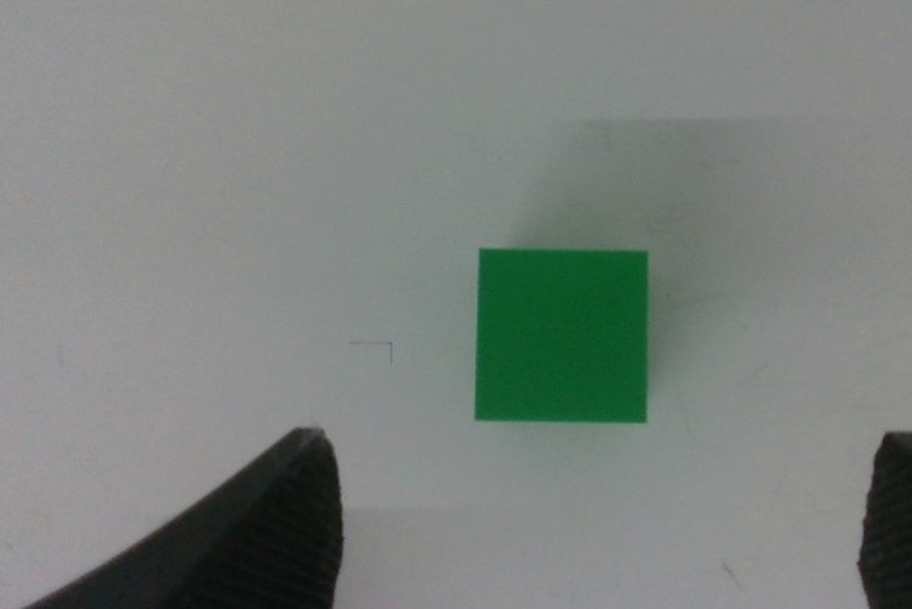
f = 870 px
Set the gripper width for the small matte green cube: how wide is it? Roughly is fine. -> 49 mm
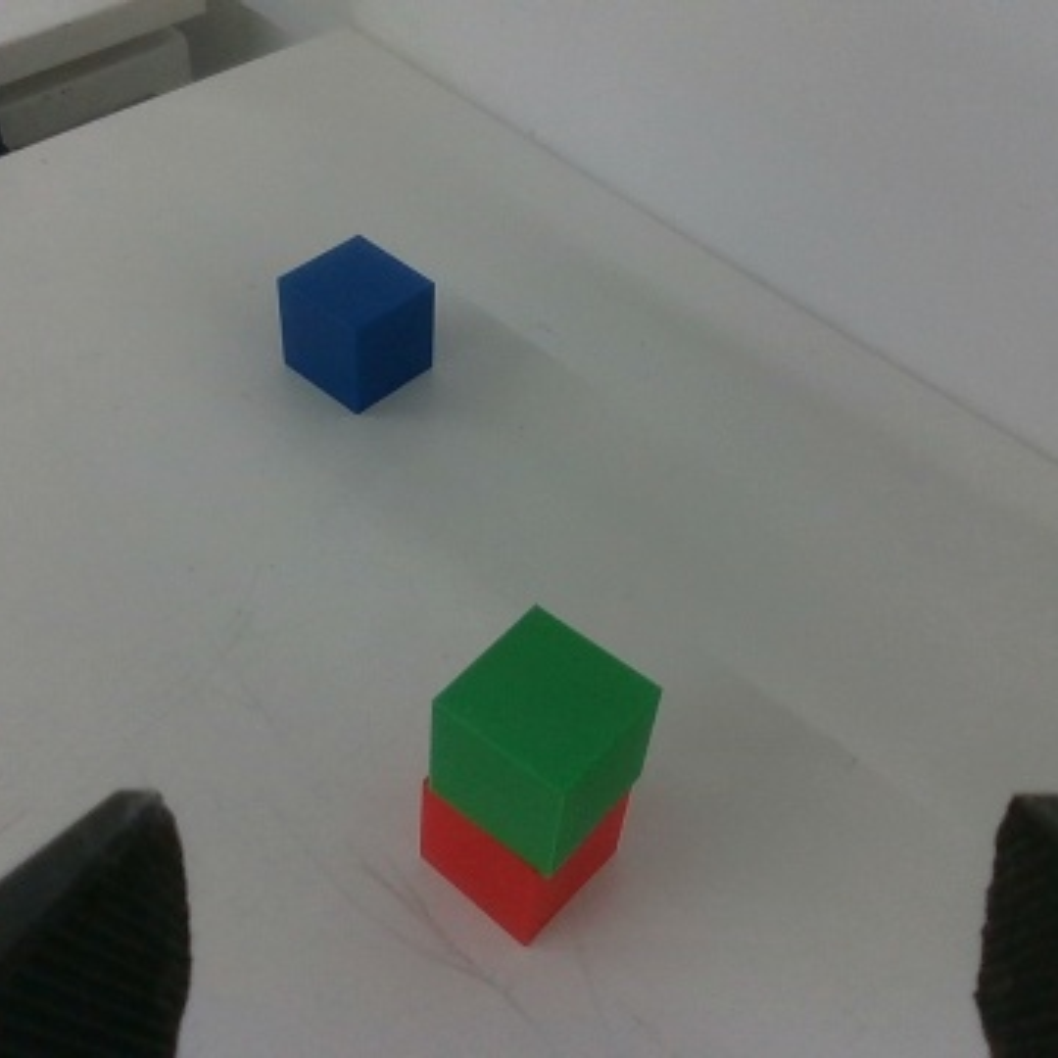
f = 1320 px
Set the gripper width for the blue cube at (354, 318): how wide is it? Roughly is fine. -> 81 mm
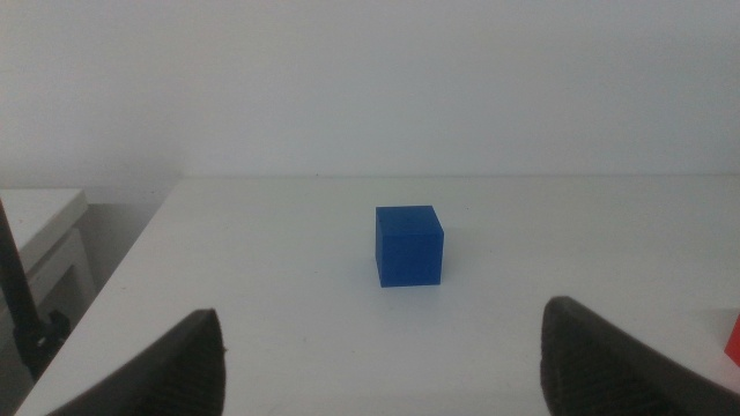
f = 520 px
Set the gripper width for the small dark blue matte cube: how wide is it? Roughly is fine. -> 54 mm
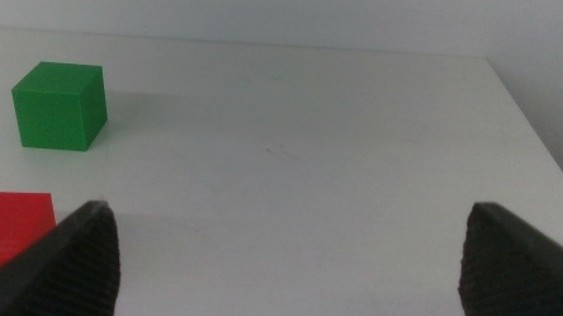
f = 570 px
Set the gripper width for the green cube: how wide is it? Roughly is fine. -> 70 mm
